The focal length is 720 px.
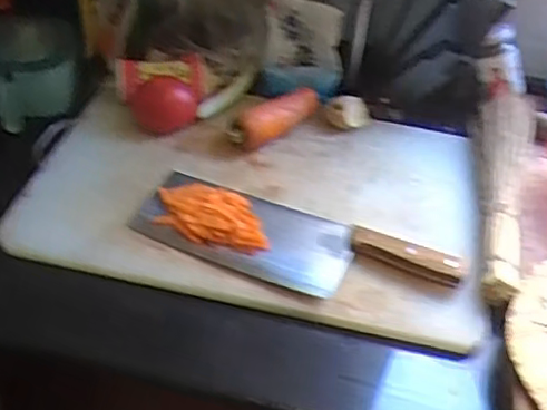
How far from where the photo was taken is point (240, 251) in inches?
28.61

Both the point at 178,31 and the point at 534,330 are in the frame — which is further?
the point at 178,31

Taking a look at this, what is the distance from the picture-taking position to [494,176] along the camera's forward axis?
31.95 inches

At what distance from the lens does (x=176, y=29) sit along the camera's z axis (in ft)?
3.075

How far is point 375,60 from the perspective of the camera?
1.029m

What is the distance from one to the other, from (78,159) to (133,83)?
13.0cm

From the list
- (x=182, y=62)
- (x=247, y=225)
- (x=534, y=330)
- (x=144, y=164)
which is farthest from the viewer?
(x=182, y=62)

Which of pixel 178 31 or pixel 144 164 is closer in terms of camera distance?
pixel 144 164

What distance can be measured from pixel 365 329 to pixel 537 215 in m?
0.253

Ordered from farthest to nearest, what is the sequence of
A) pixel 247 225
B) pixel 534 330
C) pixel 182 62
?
pixel 182 62 → pixel 247 225 → pixel 534 330

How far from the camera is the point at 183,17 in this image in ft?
3.009

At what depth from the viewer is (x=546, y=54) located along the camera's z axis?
96.8cm

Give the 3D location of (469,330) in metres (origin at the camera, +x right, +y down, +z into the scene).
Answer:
(0.191, 0.122, 0.699)

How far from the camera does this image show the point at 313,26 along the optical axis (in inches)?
35.98

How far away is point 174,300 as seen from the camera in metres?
0.710

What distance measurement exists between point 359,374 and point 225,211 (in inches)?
8.60

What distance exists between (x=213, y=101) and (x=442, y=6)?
0.310m

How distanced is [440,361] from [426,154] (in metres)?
0.307

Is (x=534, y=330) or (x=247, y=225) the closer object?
(x=534, y=330)

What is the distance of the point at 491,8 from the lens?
875 mm

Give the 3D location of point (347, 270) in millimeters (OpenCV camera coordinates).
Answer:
(74, 66, 727)

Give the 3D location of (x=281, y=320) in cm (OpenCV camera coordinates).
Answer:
(0.8, 11.2, 69.6)

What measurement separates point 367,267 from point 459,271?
9.2 cm
